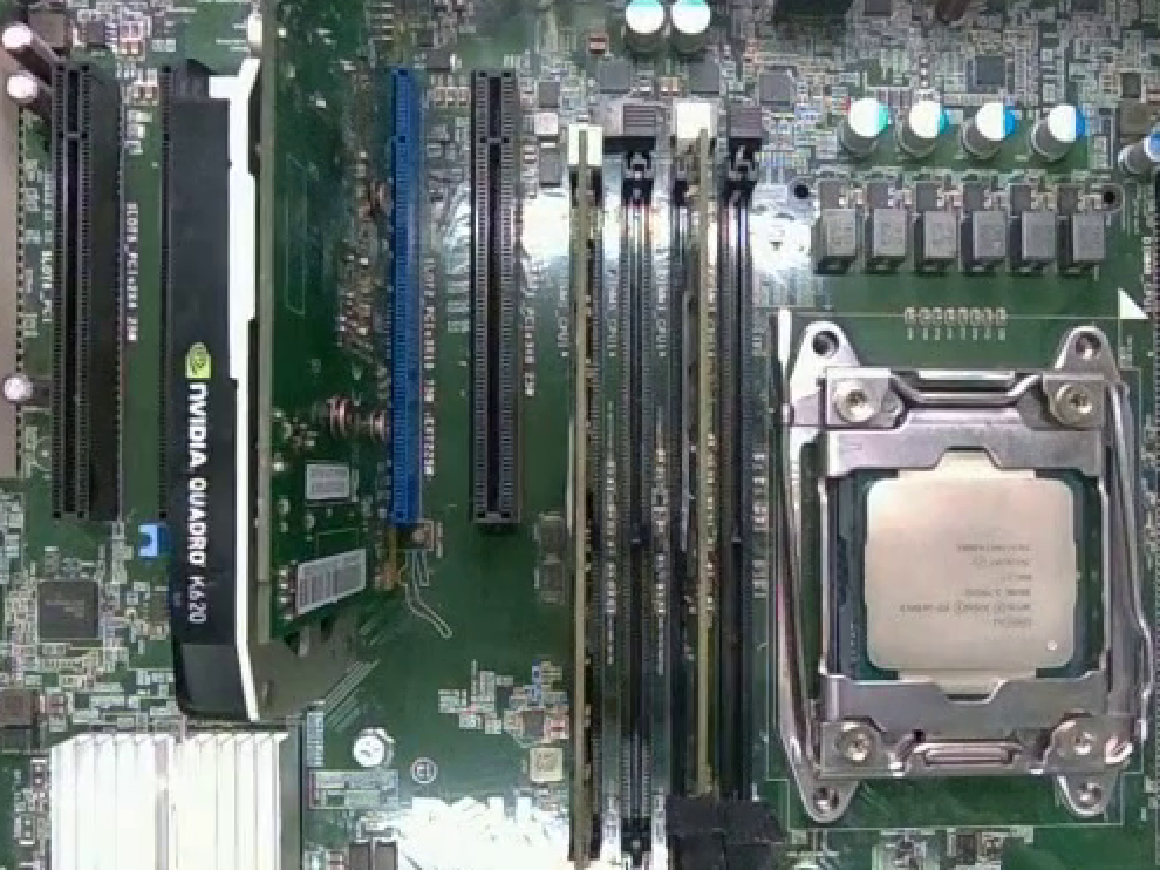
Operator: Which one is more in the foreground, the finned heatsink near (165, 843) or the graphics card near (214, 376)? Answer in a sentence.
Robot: Between the finned heatsink near (165, 843) and the graphics card near (214, 376), the one that comes first in depth is the graphics card.
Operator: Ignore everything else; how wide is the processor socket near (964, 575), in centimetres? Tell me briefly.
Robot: The processor socket near (964, 575) has a width of 4.5 centimetres.
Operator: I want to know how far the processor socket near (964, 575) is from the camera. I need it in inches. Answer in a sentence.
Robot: From where the picture was taken, the processor socket near (964, 575) is about 7.4 inches away.
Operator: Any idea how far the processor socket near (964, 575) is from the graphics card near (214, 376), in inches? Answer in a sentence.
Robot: The processor socket near (964, 575) and the graphics card near (214, 376) sit about 5.5 inches from each other.
